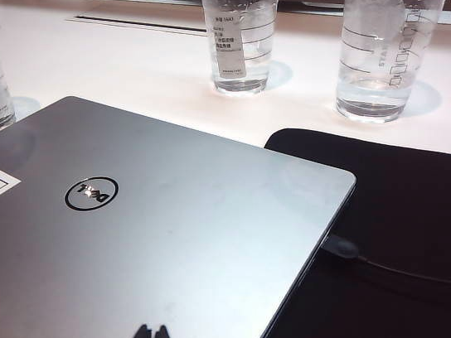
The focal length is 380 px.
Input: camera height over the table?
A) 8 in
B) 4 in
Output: A
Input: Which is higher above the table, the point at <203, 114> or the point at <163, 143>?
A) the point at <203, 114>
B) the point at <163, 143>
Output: B
